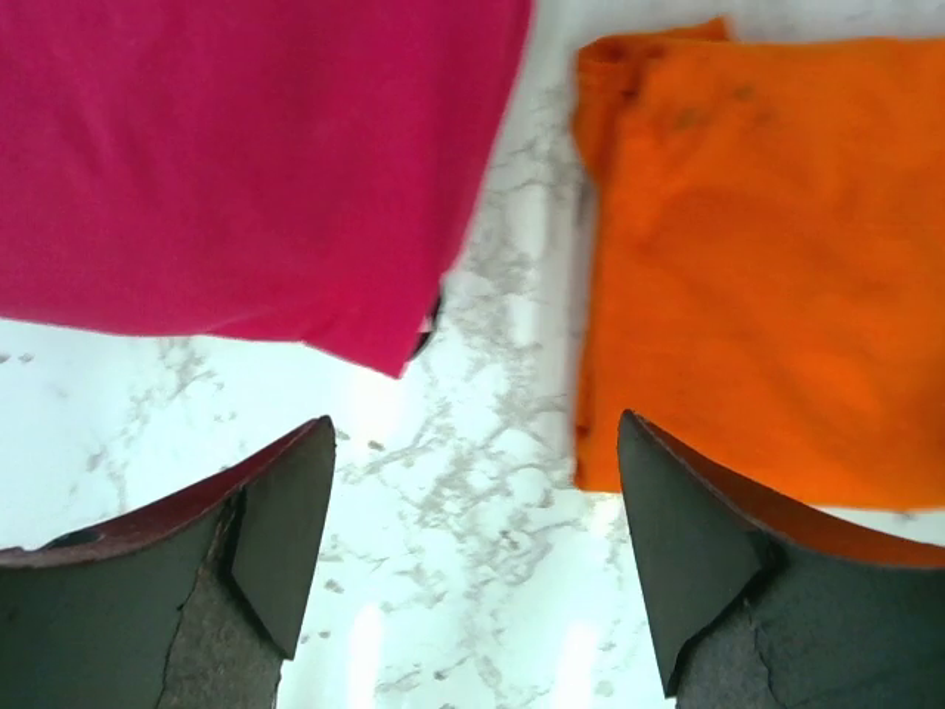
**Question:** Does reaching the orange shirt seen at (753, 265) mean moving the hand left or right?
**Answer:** My answer: right.

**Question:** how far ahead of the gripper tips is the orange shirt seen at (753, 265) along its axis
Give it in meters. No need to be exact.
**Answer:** Looks like 0.09 metres.

